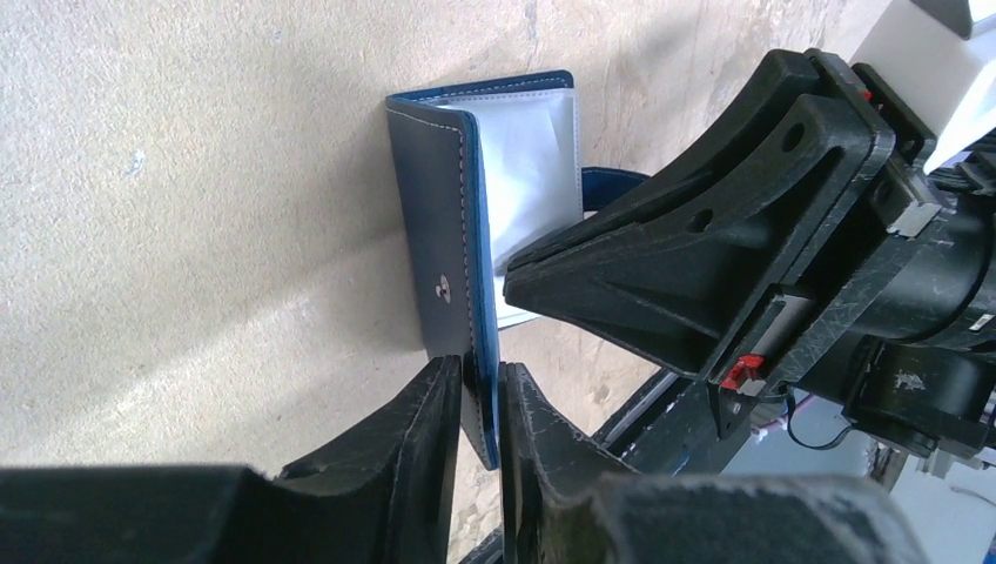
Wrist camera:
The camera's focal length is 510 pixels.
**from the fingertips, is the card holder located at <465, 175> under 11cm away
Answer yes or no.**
Yes.

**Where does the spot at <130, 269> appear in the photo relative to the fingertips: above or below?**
Above.

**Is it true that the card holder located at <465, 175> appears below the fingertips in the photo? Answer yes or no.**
No.

